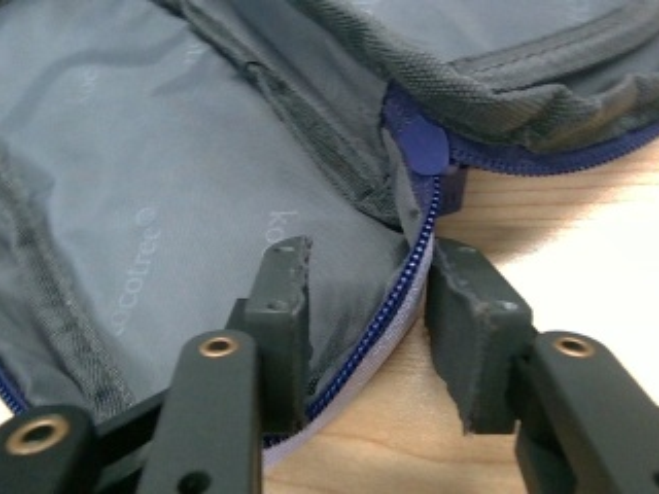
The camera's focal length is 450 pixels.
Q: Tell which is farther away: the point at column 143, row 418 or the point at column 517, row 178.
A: the point at column 517, row 178
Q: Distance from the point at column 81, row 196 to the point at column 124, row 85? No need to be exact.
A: about 0.05m
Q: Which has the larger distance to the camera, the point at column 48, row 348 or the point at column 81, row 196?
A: the point at column 81, row 196
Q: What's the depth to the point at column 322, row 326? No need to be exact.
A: about 0.10m
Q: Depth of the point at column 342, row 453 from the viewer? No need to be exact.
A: about 0.12m
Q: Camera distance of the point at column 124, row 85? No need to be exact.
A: about 0.16m
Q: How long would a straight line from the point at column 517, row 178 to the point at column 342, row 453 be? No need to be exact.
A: about 0.09m
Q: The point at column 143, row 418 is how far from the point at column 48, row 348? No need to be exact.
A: about 0.08m
